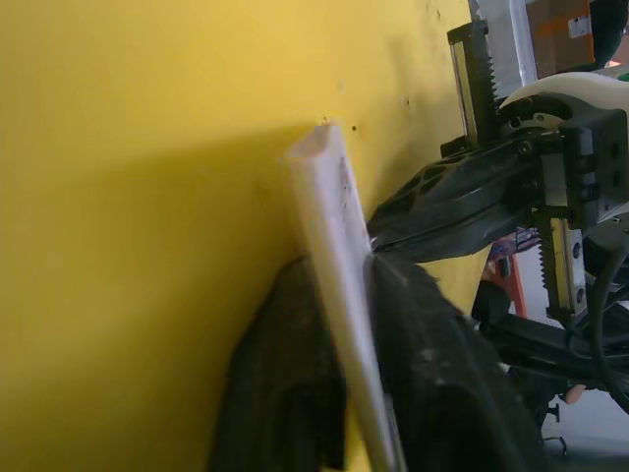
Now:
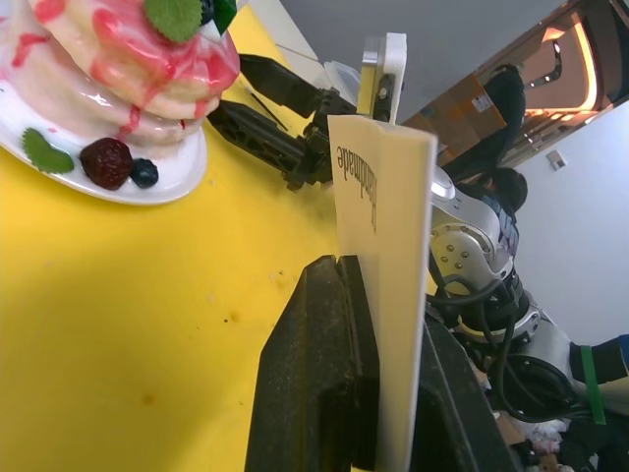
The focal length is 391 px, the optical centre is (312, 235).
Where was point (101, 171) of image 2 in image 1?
out of view
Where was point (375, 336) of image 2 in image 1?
on the gripper
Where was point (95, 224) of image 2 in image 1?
out of view
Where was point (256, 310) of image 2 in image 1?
[370, 105]
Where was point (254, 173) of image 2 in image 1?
out of view
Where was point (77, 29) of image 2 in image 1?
out of view
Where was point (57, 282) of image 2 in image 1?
out of view
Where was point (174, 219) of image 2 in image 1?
out of view
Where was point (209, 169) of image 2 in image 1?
out of view
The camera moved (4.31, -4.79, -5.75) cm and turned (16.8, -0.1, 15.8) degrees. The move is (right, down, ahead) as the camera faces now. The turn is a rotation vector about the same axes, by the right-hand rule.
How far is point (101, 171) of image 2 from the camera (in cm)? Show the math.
In image 1: out of view, so can't triangulate
Depth by eye ≈ 15.1 cm
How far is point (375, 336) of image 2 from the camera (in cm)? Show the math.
In image 1: it moves with the camera, so can't triangulate
Depth by eye ≈ 6.4 cm
